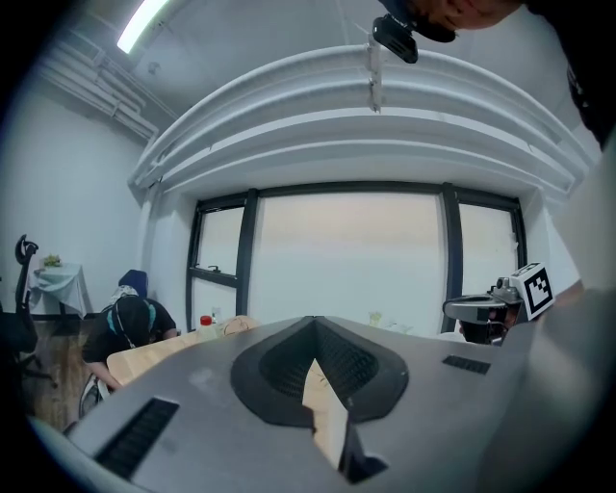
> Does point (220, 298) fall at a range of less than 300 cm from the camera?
Yes.
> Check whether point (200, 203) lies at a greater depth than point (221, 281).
Yes.
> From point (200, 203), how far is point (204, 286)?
Estimated: 98 cm.
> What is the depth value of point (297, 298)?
Roughly 108 cm from the viewpoint.
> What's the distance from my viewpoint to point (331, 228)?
It's 108 cm away.
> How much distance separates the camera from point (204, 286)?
About 135 cm.
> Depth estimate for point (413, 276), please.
Close to 88 cm.
